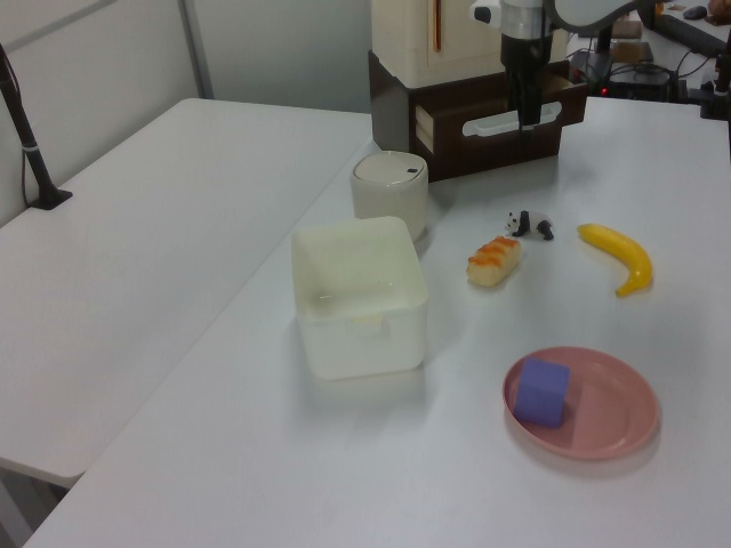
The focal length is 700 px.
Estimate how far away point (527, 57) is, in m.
1.024
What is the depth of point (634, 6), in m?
0.838
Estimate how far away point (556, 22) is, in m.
0.889
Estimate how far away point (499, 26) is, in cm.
101.8
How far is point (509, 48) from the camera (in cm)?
102.6
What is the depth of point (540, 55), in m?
1.025
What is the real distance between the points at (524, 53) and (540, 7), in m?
0.073
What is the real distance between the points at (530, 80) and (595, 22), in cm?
19.6
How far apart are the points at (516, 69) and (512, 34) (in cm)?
5.7
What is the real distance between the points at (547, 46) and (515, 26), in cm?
6.5
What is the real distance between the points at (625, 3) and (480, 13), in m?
0.250
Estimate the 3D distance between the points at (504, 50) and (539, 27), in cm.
7.0
